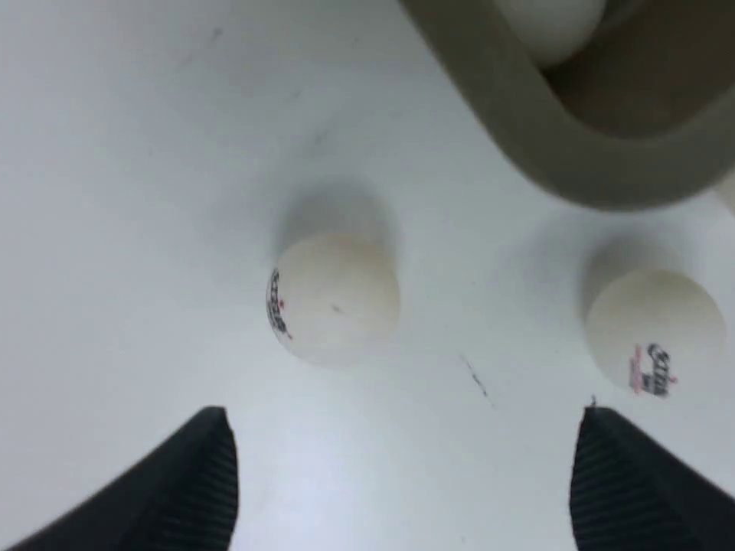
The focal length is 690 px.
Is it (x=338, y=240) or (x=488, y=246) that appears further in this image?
(x=488, y=246)

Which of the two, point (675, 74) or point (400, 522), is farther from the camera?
point (400, 522)

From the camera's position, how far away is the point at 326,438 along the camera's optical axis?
0.231 m

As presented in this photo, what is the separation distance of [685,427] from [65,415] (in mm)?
209

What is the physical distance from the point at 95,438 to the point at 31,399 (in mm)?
23

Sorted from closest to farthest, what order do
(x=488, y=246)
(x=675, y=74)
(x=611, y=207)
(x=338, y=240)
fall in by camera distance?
1. (x=611, y=207)
2. (x=675, y=74)
3. (x=338, y=240)
4. (x=488, y=246)

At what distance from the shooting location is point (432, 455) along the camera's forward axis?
234 millimetres

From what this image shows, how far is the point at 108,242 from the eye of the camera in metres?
0.221

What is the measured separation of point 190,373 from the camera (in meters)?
0.226

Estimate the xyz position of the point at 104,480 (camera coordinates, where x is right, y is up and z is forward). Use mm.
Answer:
(-85, -66, 226)

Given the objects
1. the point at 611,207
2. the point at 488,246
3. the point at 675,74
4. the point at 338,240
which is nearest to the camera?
the point at 611,207

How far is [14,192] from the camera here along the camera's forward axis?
0.218m

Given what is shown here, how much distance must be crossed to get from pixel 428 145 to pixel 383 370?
2.99 inches

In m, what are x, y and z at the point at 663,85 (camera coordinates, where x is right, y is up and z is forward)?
(0.073, 0.047, 0.168)

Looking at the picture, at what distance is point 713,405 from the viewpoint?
9.48 inches

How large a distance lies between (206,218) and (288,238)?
1.04 inches

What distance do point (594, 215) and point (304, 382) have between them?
0.370 ft

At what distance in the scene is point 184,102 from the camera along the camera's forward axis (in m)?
0.220

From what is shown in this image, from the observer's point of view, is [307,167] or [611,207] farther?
[307,167]

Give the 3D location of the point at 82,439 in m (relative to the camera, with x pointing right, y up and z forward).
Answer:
(-0.091, -0.053, 0.225)

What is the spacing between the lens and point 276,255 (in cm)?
22.6

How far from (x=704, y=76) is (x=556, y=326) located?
10.1cm

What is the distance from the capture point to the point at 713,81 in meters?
0.150
